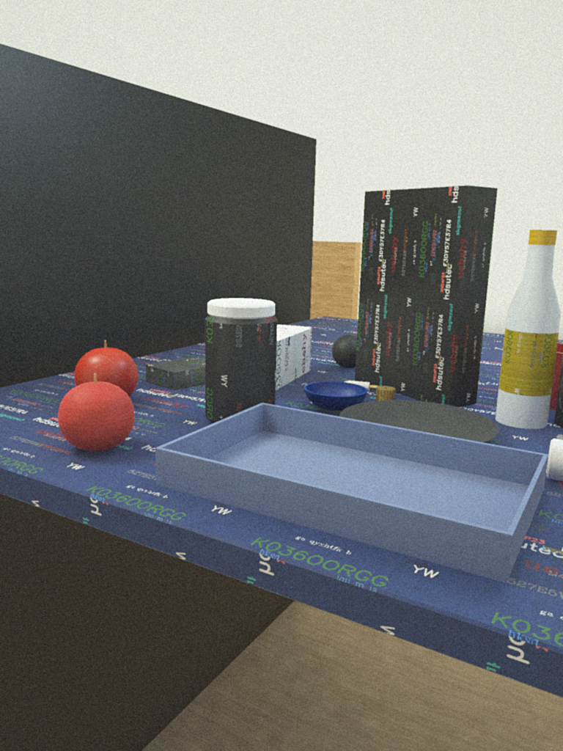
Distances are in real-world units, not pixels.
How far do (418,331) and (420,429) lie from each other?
0.588 feet

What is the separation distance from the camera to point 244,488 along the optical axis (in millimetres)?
500

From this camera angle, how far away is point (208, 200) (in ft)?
4.192

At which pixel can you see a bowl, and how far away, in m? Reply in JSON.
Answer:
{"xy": [335, 390], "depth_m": 0.842}

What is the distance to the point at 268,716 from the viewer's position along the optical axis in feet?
4.735

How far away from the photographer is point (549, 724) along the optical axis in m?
1.439

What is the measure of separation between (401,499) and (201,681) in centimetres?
120.9

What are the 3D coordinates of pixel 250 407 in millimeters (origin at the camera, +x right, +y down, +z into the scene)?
(-35, 36, 701)

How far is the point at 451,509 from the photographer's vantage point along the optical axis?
19.98 inches

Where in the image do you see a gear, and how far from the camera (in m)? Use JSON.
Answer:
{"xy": [385, 393], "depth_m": 0.816}

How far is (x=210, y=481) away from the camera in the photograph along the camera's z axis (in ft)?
1.696

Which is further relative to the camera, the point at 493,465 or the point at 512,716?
the point at 512,716

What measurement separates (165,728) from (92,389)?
1119 mm

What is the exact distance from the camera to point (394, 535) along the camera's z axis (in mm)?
441

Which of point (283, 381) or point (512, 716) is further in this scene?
point (512, 716)

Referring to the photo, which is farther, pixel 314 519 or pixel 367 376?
pixel 367 376

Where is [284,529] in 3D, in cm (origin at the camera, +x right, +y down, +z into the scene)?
(0.2, 11.7, 47.3)

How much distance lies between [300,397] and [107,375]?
258 millimetres

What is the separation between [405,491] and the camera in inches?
21.32
